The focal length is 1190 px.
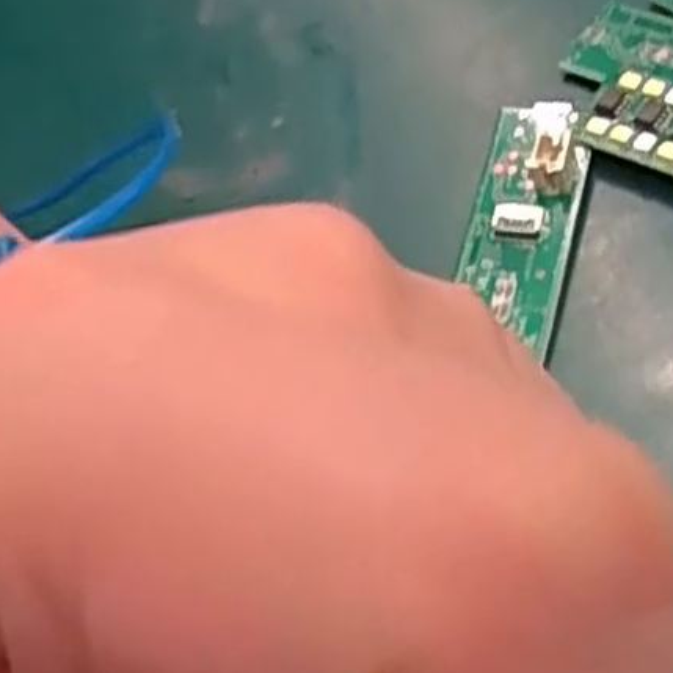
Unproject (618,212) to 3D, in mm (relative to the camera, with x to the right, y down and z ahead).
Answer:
(46, -20, 189)

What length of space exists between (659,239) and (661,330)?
0.054 feet

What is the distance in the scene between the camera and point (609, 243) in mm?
186

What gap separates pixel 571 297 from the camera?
183 millimetres

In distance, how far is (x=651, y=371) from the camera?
17.3cm

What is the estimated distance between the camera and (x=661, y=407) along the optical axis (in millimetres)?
170

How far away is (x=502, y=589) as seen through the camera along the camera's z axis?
48mm

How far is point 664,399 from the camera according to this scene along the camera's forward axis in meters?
0.171

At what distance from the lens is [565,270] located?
0.184 metres

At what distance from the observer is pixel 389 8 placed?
0.753 feet

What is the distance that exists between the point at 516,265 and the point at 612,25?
5.4 cm

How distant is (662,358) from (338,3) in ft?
0.330

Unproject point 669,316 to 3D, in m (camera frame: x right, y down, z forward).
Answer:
(0.051, -0.003, 0.177)

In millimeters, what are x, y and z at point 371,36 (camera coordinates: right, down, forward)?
(6, -57, 224)

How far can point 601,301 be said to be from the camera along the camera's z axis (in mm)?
182
